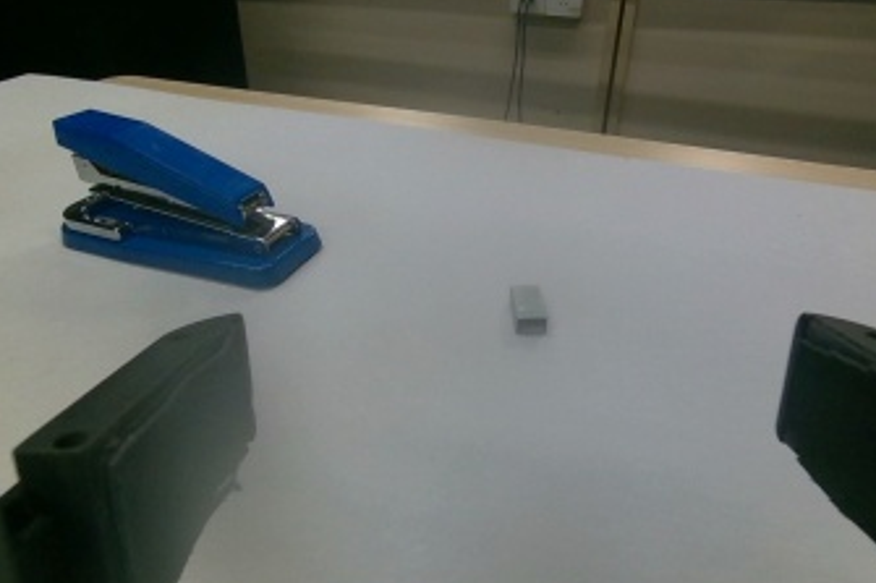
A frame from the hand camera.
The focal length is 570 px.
Jaw opening for the blue stapler at 176,213?
a) 5.9 cm b) 4.1 cm
Answer: a
